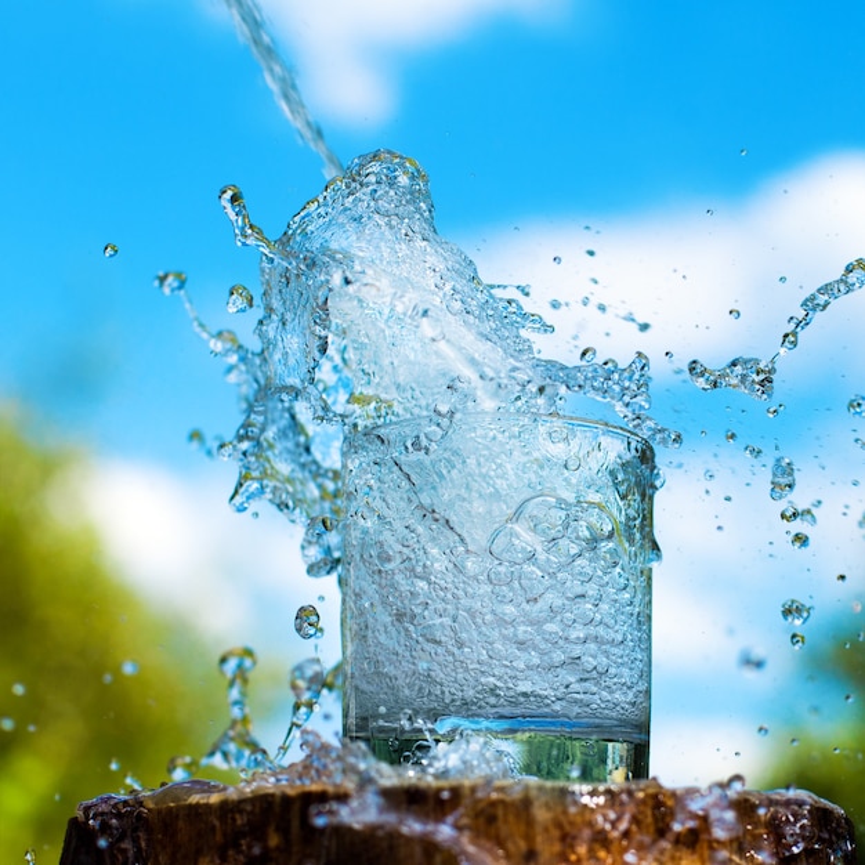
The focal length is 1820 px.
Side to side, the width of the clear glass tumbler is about 84 mm.
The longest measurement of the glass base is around 74 mm.
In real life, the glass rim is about 81 mm long.
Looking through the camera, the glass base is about 462 mm away.
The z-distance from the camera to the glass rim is 470 mm.
